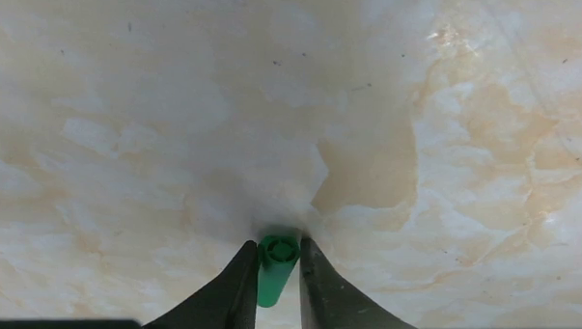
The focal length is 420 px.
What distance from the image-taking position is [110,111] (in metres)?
0.111

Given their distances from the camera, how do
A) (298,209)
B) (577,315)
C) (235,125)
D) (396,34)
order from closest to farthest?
(396,34) < (235,125) < (298,209) < (577,315)

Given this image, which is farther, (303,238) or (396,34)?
(303,238)

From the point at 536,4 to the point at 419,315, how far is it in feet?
0.452

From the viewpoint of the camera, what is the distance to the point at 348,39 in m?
0.086

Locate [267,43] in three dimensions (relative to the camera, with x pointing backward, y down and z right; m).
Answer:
(-0.089, -0.025, -0.005)

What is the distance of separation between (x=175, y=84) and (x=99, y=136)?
3.4 centimetres

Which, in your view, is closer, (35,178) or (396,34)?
(396,34)

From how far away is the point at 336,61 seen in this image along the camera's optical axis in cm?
9.1

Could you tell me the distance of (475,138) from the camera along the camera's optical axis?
0.101 metres

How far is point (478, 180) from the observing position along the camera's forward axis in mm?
111

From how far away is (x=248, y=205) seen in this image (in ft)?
0.439

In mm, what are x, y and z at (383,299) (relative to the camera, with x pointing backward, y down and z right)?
(-171, 56, 38)

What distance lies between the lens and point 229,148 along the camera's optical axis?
11.5cm

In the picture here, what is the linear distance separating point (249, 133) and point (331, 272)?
0.042 m

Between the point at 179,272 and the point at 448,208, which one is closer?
the point at 448,208

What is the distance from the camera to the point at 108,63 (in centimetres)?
9.9

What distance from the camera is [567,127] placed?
95 mm

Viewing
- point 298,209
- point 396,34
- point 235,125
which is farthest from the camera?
point 298,209

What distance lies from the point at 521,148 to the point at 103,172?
0.392 feet

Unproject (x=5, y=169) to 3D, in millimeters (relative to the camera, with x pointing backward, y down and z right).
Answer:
(-138, 2, -98)

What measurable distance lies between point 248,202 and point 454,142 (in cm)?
6.3

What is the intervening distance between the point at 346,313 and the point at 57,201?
0.121 meters
